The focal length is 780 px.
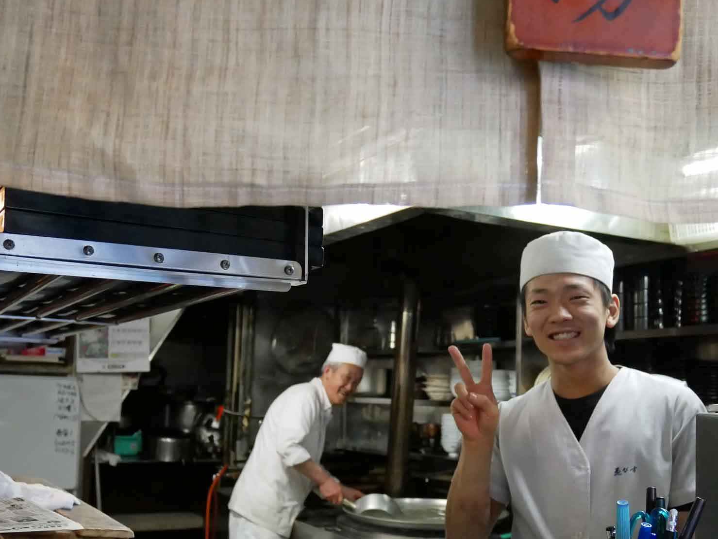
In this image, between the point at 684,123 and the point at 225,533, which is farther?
the point at 225,533

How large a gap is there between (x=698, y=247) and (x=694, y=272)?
1.36 ft

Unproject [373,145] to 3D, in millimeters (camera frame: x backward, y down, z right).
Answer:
(-1105, -170, 22)

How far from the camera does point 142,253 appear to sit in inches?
67.5

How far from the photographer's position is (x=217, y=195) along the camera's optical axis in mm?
1106

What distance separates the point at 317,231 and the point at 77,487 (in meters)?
4.27

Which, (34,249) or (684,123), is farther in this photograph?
(34,249)

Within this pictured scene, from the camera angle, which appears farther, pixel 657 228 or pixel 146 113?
pixel 657 228

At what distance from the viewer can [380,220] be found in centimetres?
447

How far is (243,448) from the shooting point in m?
7.01

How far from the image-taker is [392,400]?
19.6ft

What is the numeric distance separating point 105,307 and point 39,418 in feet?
10.2

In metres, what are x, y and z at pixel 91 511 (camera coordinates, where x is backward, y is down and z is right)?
(-1.93, 0.59, -0.64)

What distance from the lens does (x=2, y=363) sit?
5.34 meters

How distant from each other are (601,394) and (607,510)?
0.39 m

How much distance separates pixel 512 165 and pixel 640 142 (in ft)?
0.64

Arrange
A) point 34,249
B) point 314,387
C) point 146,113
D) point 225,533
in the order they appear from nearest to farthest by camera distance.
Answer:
point 146,113 < point 34,249 < point 314,387 < point 225,533

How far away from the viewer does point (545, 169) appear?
3.56 feet

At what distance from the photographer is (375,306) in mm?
7510

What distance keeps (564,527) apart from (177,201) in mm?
1809

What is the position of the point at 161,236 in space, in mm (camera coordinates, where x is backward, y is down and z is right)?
(-1728, -67, -412)

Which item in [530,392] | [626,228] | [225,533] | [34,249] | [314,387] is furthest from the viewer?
[225,533]

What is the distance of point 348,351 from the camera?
5435 mm
